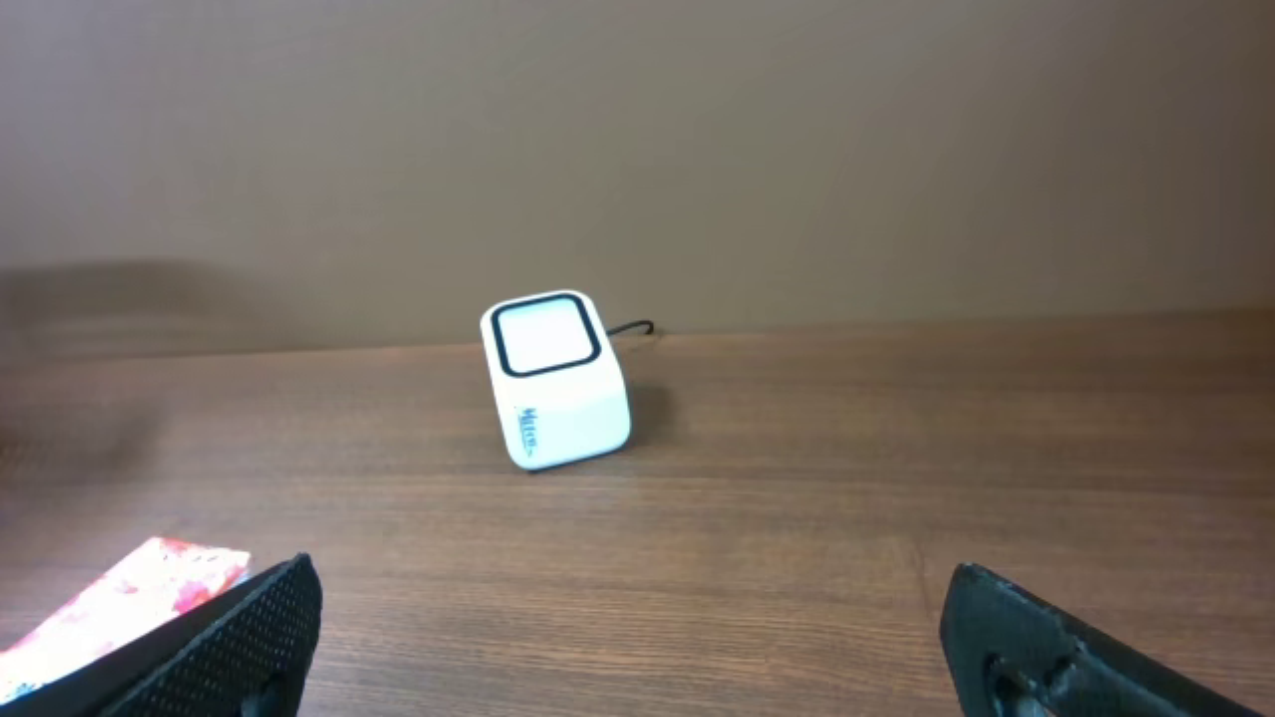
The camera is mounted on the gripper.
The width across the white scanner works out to 8.8 centimetres.
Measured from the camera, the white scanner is 46.2 centimetres away.
